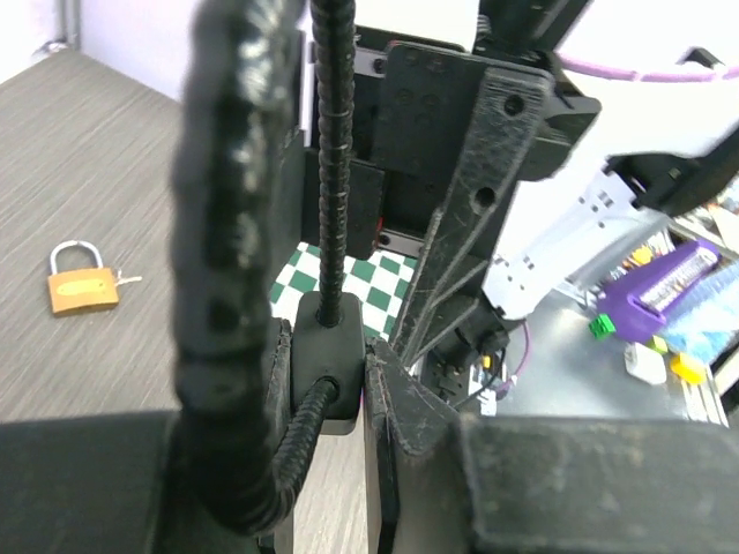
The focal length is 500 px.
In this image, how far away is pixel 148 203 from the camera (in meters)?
0.68

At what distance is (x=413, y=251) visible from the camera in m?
0.24

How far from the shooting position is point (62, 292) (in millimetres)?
537

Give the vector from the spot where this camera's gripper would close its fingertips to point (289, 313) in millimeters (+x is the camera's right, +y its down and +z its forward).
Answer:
(-98, 30, 517)

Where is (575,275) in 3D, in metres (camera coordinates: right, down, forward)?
(0.394, -0.003, 0.975)

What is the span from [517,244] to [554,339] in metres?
0.33

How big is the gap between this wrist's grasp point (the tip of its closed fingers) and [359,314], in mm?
22

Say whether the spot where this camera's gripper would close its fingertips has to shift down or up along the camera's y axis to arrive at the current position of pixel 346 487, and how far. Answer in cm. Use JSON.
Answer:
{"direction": "down", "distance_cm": 21.7}

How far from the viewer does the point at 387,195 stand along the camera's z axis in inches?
8.92

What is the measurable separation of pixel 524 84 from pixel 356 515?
501 millimetres

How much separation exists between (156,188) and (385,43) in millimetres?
596

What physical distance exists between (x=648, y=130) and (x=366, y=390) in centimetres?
35.5

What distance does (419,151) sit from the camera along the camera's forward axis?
0.20 meters

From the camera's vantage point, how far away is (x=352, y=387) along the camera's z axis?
4.81 inches

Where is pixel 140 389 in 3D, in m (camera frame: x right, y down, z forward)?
(-0.248, 0.122, 0.525)

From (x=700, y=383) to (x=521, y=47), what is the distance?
0.93 metres

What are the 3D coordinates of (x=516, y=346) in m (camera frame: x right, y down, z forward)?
(0.234, 0.112, 0.809)

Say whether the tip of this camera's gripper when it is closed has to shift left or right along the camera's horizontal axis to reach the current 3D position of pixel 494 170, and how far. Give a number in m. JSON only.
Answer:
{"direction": "right", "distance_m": 0.054}

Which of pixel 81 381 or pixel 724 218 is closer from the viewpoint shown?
pixel 81 381

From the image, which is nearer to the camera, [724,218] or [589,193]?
[589,193]

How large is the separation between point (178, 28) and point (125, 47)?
4.62 inches

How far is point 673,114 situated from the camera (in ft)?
1.23

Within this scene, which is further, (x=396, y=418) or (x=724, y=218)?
(x=724, y=218)

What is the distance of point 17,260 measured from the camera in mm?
553

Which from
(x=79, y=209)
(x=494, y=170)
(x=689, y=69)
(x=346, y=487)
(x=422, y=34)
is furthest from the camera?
(x=79, y=209)

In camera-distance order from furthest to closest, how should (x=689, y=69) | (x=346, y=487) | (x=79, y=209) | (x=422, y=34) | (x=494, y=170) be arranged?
(x=79, y=209) → (x=346, y=487) → (x=689, y=69) → (x=422, y=34) → (x=494, y=170)

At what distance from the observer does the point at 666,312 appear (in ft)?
2.96
